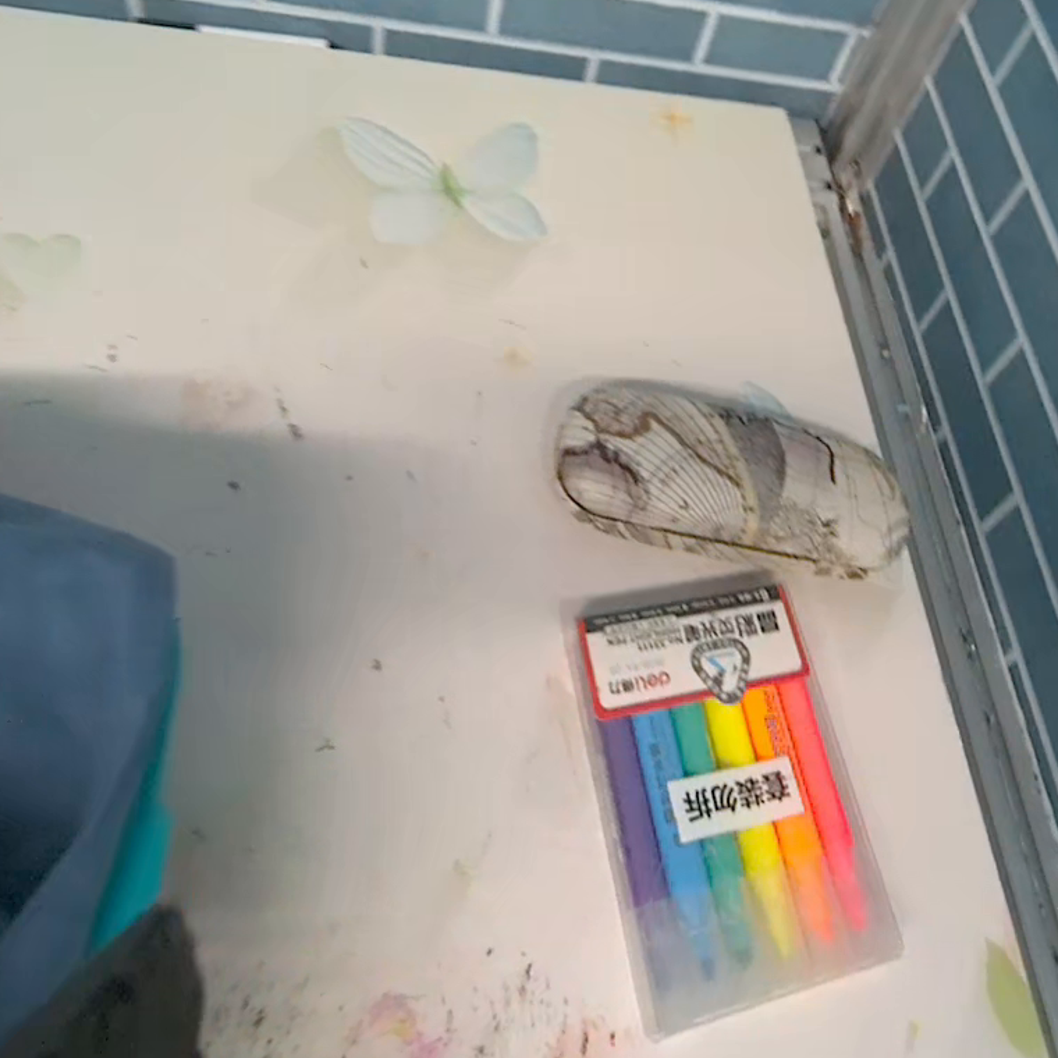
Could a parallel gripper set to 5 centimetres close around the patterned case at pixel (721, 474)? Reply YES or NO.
NO

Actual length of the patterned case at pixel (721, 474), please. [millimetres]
Approximately 162 millimetres

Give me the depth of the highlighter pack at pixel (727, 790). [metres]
Approximately 0.356 metres

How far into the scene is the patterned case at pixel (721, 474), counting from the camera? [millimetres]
Approximately 399 millimetres

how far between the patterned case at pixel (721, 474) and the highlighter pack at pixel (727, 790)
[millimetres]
Approximately 116 millimetres

